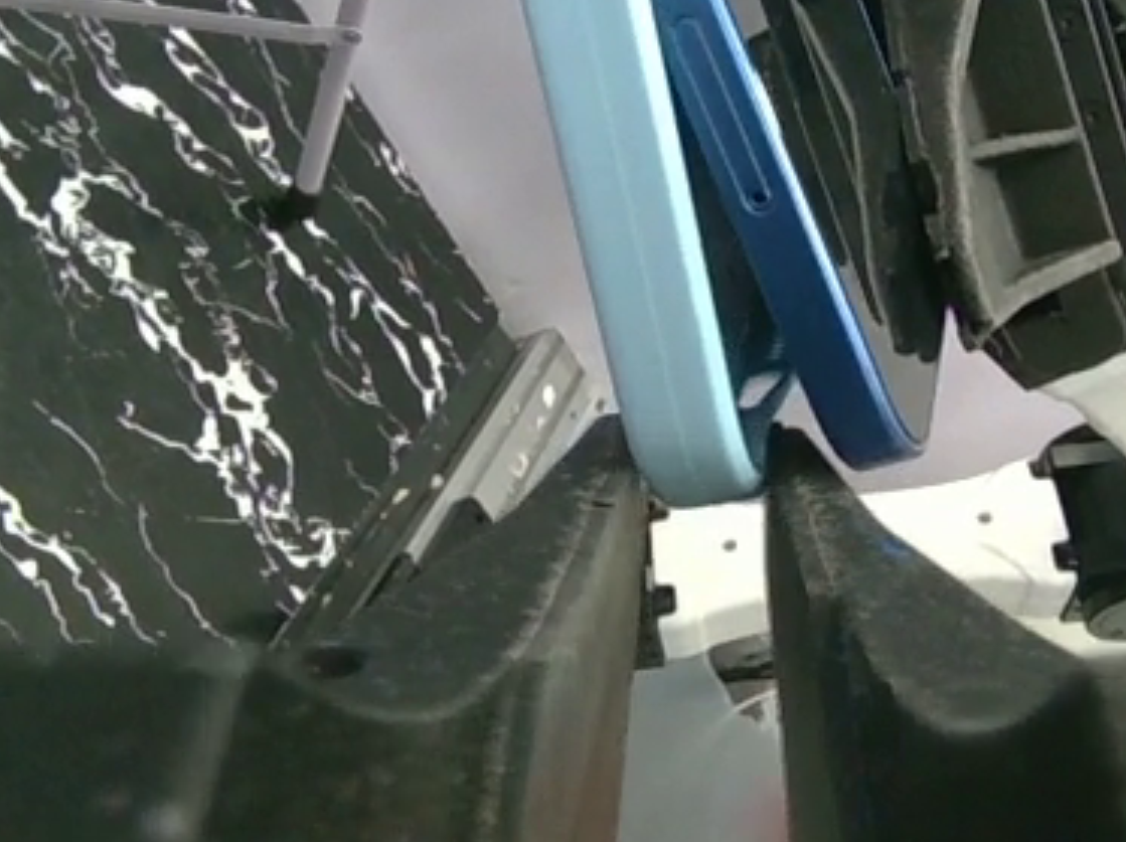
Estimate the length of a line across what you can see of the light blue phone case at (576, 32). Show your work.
Actual size ≈ 1.2 cm
Opposite edges: (535, 43), (651, 13)
Size in the image = √((651 − 535)² + (43 − 13)²) = 120 px
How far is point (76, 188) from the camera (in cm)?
52.7
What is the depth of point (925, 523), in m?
0.556
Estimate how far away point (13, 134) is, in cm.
50.5
